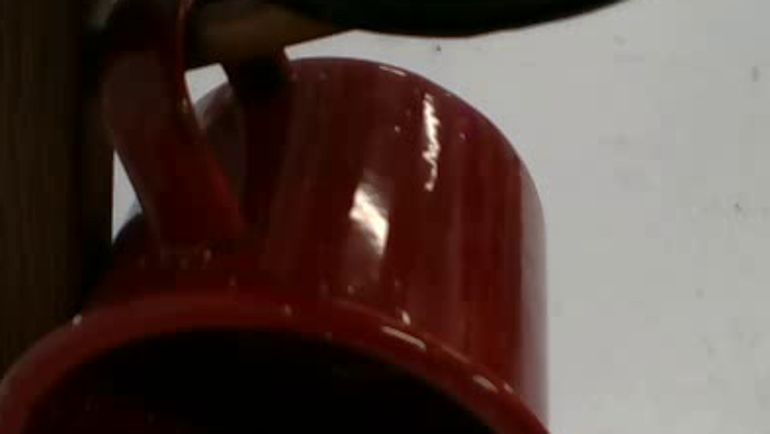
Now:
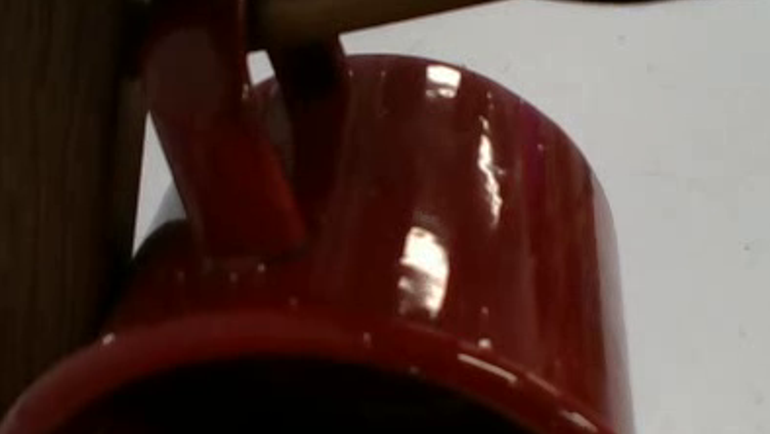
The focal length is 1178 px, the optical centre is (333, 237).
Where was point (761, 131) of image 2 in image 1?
[724, 100]
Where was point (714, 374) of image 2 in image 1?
[670, 331]
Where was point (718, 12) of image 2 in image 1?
out of view
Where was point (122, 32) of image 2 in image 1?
[80, 57]
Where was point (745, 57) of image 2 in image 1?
[712, 29]
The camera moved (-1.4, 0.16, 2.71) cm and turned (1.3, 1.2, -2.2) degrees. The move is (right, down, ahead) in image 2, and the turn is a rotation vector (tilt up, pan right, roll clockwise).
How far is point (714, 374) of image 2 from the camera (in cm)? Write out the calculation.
Match in image 1: (670, 331)
Lens distortion: small
Without the rotation = (670, 331) rotated by (-1.3, -1.2, 2.2) degrees = (640, 370)
Disparity in x = 640 − 714 = -74 px
Pixels from centre = 640 − 333 = 307 px
Depth = (focal length × move right − pixels from centre × move ahead) / disparity = (1178 × (-1.4) − 307 × 2.71) / (-74) = (-1649.2 − 831.97) / (-74) = -2481.17 / (-74) = 33.5 cm
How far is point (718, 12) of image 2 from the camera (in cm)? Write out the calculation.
Match in image 1: out of view, so can't triangulate
Depth by eye ≈ 51.4 cm
